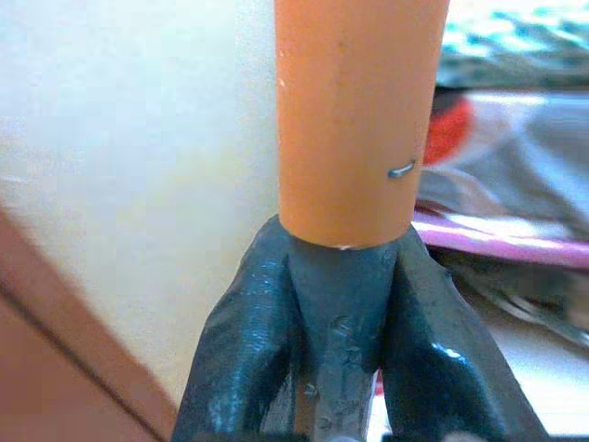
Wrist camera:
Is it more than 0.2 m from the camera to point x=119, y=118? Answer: yes
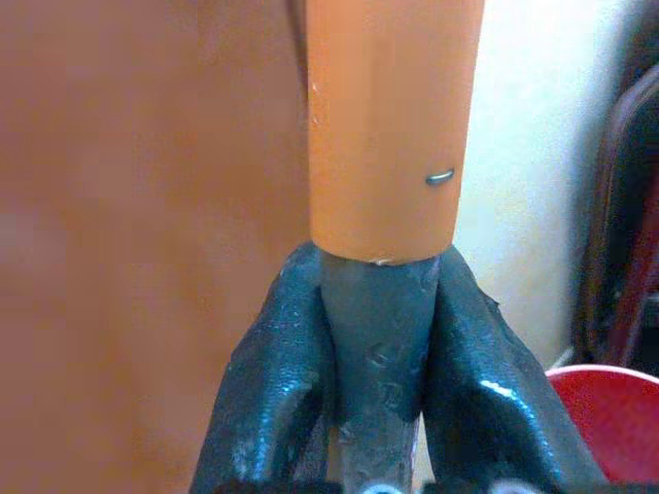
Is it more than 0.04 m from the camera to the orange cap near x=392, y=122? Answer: yes
